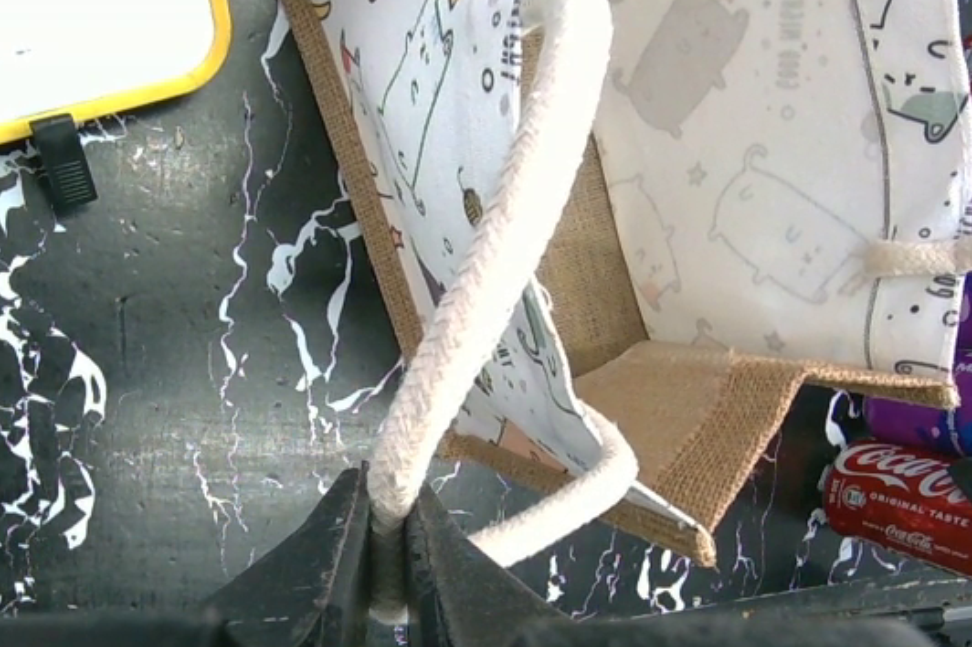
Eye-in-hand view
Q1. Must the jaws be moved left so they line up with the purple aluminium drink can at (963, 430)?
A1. No.

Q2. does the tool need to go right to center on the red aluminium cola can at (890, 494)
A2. Yes.

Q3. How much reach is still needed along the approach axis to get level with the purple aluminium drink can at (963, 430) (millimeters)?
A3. 169 millimetres in the pointing direction.

